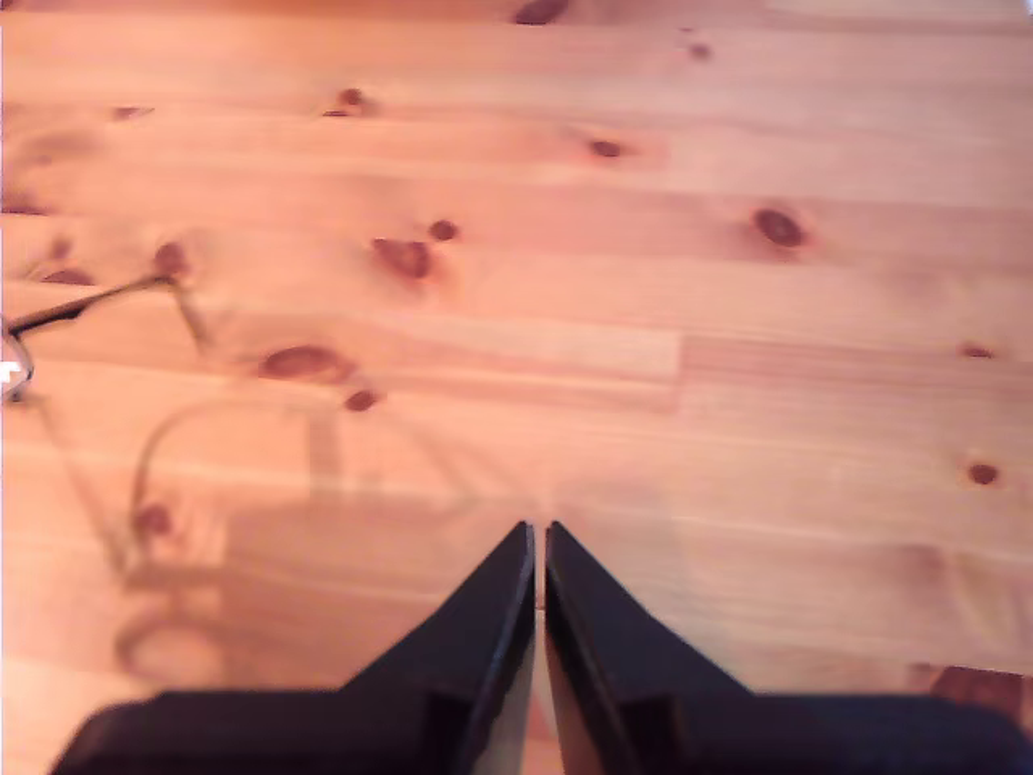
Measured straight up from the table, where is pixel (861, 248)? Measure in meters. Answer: 0.000
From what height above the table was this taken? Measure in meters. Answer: 0.303
